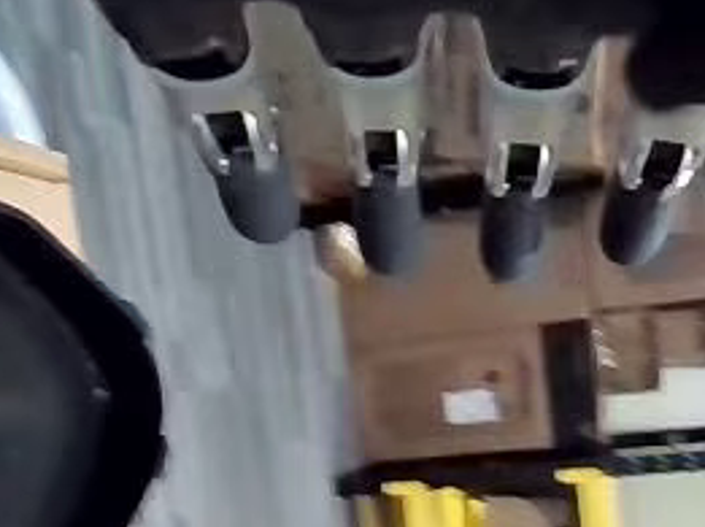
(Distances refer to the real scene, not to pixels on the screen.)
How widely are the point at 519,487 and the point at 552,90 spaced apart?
1341 mm

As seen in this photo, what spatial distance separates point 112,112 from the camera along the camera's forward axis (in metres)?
1.105

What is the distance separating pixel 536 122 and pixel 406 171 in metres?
0.040

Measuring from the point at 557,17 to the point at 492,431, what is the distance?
4.779 feet

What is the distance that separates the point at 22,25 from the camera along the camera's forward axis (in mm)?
993

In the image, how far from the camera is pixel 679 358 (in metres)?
1.443

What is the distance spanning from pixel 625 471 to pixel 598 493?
63 mm

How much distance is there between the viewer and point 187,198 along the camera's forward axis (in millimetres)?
1232

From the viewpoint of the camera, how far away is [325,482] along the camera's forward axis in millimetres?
1501

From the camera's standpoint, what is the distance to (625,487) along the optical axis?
67.40 inches

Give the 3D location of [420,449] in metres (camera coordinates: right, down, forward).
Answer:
(0.123, 0.344, 1.547)

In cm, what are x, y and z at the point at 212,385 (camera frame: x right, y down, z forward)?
(-19.2, 16.9, 119.2)

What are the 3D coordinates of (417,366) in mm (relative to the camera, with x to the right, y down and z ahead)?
(118, 187, 1563)

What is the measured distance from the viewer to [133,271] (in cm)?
107.1

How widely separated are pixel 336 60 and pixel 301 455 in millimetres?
1299

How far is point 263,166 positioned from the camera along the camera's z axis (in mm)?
205

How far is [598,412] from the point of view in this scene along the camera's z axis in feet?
4.761

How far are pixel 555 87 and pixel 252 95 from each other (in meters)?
0.062
